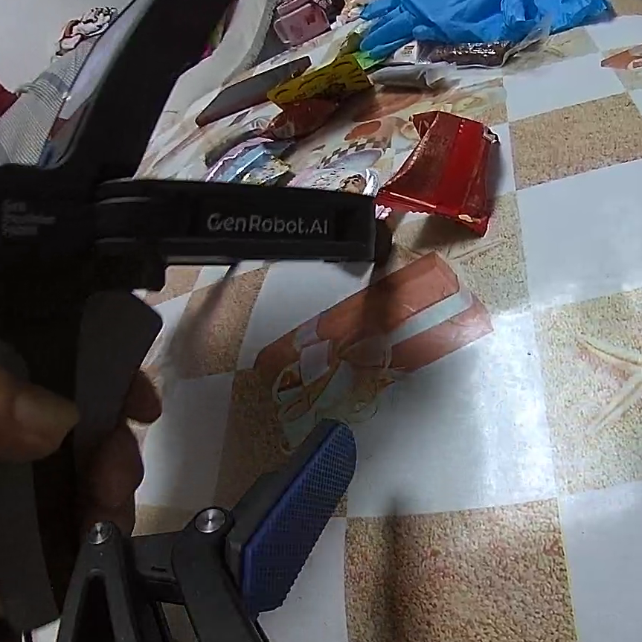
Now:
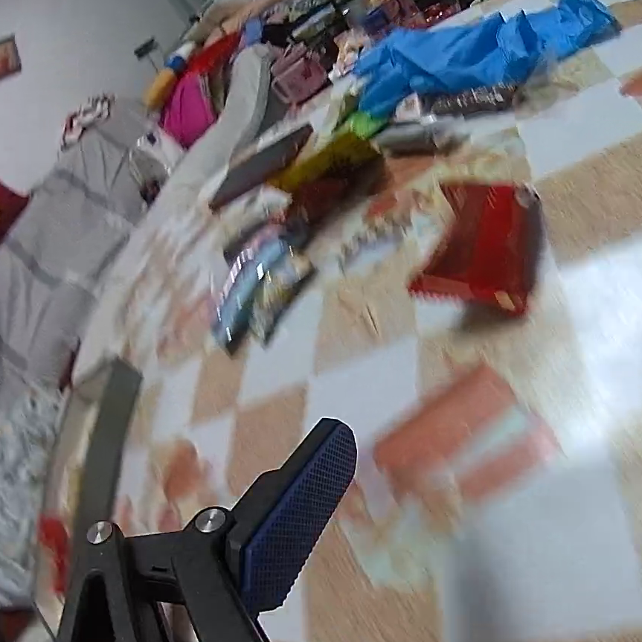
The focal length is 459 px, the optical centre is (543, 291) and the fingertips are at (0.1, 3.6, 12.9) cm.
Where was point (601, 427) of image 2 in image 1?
[534, 317]
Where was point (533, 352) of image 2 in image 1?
[481, 252]
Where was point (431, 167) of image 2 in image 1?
[417, 102]
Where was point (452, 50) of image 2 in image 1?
[458, 7]
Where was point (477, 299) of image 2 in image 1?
[438, 207]
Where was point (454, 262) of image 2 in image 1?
[421, 174]
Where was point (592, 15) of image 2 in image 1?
out of view
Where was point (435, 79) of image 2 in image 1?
[437, 29]
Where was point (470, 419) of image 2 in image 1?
[415, 303]
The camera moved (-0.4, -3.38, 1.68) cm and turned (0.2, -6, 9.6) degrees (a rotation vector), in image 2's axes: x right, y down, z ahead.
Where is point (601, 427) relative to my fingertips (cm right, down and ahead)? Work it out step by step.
Same point in image 1: (534, 317)
Lens distortion: small
With the camera's turn undone = (534, 317) rotated by (-0.2, 6, -9.6) degrees = (587, 316)
Shift in y = 316 − 427 = -111 px
Pixels from centre = 316 − 291 = 25 px
Depth = (focal length × move down − pixels from centre × move ahead) ÷ shift = (459 × (-3.38) − 25 × 1.68) ÷ (-111) = (-1551.42 − 42) ÷ (-111) = -1593.42 ÷ (-111) = 14.4 cm
Right of the camera ≈ 1.9 cm
Down from the camera ≈ 4.4 cm
Offset = (right, down, depth) − fingertips = (1.9, 4.4, 14.4) − (0.1, 3.6, 12.9) = (1.8, 0.8, 1.5) cm
Would closing now pinch that exact spot? maybe
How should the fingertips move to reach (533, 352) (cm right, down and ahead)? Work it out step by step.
Same point in image 1: (481, 252)
Lens distortion: small
With the camera's turn undone = (481, 252) rotated by (-0.2, 6, -9.6) degrees = (524, 261)
Shift in y = 261 − 352 = -91 px
Pixels from centre = 261 − 291 = -30 px
Depth = (focal length × move down − pixels from centre × move ahead) ÷ shift = (459 × (-3.38) − (-30) × 1.68) ÷ (-91) = (-1551.42 − (-50.4)) ÷ (-91) = -1501.02 ÷ (-91) = 16.5 cm
Right of the camera = (x − centre x) × depth ÷ focal length = (533 − 543) × 16.5 ÷ 459 = -0.4 cm
Down from the camera = (y − centre y) × depth ÷ focal length = (352 − 291) × 16.5 ÷ 459 = 2.2 cm
Offset = (right, down, depth) − fingertips = (-0.4, 2.2, 16.5) − (0.1, 3.6, 12.9) = (-0.5, -1.4, 3.6) cm
Would closing now pinch that exact spot? no
